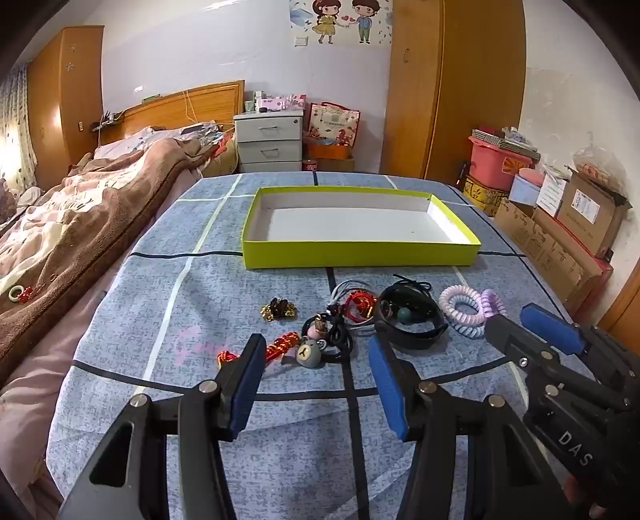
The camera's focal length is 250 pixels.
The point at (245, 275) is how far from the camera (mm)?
Approx. 242 millimetres
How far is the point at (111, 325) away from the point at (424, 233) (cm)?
Approx. 39.6 centimetres
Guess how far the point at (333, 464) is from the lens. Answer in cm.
Approx. 11.6 centimetres
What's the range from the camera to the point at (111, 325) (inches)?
Approx. 6.9 inches
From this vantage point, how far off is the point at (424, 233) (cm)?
Approx. 31.9 centimetres
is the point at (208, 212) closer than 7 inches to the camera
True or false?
False
